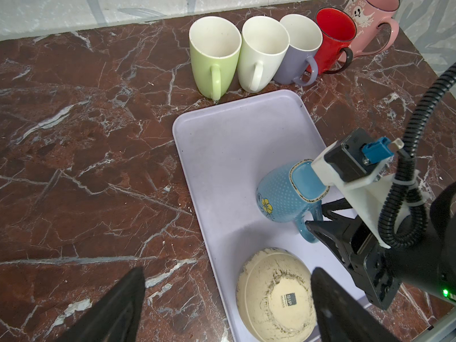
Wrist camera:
Query: If the gripper needs to retreat from the blue mug, does it go left or right from the camera's viewpoint?
Result: left
Query: Which has less clearance from the photo's bottom edge, the blue mug or the handle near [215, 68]?
Result: the blue mug
Query: Looking from the camera, should the label 'the handle is on the right of the blue mug' be rejected?
Result: yes
